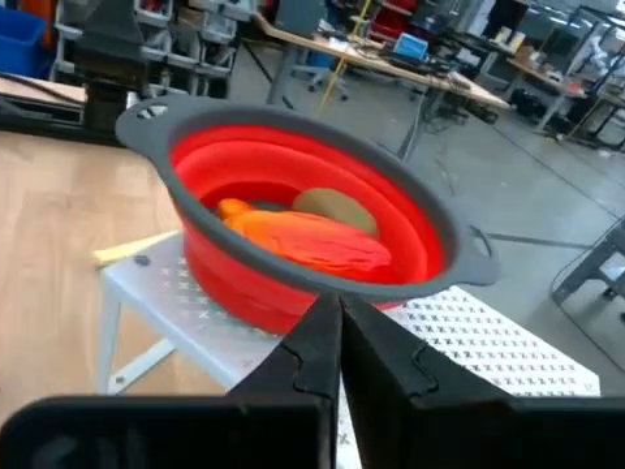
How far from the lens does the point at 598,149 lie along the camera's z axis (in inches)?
213.10

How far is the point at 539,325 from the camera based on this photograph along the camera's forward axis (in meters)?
2.345

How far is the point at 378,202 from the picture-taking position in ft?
1.098

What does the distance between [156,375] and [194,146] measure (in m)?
0.202

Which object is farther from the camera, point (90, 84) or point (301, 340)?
point (90, 84)

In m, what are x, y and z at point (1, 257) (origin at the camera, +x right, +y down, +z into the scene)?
(-0.297, 0.022, 0.384)

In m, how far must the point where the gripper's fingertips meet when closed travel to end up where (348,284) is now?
0.078

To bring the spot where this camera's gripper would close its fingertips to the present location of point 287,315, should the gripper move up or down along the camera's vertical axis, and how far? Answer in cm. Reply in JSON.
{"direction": "down", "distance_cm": 2.6}

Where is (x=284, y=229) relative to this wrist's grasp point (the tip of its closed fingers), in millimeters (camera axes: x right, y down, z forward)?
(-22, -22, 136)

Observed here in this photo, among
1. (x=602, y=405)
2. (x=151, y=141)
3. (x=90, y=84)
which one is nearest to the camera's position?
(x=602, y=405)

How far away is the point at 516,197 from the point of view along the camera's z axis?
3.876 m

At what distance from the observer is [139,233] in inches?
18.82

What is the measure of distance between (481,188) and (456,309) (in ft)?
12.035

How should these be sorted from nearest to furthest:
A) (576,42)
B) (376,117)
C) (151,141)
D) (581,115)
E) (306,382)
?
(306,382) < (151,141) < (376,117) < (576,42) < (581,115)

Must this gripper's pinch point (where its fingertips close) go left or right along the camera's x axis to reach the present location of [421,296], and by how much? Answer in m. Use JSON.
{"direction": "right", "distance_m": 0.046}

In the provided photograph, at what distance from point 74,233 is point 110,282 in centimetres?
23.9

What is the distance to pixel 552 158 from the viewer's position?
17.377 ft

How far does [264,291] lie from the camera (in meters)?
0.211

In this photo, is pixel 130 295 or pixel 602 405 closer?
pixel 602 405

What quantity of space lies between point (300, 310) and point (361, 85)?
5.092 meters

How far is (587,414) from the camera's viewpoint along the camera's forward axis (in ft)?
0.113

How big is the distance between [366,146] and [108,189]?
351 mm

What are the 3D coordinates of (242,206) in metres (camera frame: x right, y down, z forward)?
(-0.046, -0.018, 0.275)

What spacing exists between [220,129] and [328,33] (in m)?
2.337

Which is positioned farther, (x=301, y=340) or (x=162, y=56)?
(x=162, y=56)

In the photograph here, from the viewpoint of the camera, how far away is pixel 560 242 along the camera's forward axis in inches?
133.06

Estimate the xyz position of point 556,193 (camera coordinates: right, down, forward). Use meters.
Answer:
(2.523, -0.424, 4.424)
